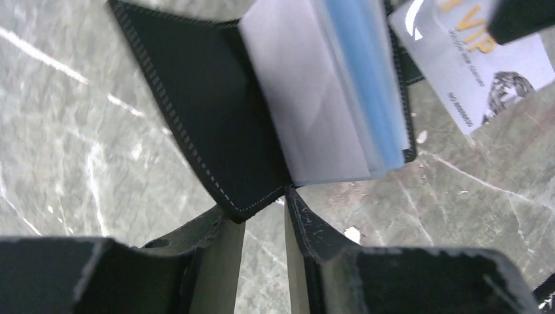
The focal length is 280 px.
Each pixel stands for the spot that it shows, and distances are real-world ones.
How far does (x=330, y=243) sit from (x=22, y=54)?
222 mm

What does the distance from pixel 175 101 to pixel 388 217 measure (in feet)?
0.499

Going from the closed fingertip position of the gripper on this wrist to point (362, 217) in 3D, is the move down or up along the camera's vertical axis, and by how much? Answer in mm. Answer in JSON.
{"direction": "down", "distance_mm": 22}

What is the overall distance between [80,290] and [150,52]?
0.102 m

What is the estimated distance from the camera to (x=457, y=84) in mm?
164

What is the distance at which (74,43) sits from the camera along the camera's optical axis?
0.173m

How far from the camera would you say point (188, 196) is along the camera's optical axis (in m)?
0.196

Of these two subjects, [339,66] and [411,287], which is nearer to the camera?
[411,287]

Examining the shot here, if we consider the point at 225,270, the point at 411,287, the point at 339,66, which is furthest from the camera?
the point at 339,66

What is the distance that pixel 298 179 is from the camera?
15.6cm

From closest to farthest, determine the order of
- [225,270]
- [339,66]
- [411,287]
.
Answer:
[411,287], [225,270], [339,66]

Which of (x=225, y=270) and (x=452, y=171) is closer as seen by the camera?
(x=225, y=270)

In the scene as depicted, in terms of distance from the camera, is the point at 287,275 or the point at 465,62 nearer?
the point at 465,62

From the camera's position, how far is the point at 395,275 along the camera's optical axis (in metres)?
0.031

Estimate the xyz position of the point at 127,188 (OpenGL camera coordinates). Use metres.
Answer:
(-0.105, -0.021, -0.197)

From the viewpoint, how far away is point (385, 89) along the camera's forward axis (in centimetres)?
12.2

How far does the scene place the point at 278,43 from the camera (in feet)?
0.435

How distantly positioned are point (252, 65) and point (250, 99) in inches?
0.77

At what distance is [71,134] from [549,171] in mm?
310

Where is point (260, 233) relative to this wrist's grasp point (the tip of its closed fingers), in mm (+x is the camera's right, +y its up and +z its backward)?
(-5, -35, -50)

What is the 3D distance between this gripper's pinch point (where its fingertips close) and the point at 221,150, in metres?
0.038

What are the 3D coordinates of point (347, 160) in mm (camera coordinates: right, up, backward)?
(33, -1, -131)

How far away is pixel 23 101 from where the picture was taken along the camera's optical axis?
18.6 cm

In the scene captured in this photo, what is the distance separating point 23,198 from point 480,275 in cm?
27.3

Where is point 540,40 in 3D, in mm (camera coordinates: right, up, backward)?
(145, 65, -154)

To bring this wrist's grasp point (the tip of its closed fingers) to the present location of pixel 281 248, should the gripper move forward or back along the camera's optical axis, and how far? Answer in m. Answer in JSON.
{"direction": "forward", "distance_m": 0.052}

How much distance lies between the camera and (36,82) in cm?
18.2
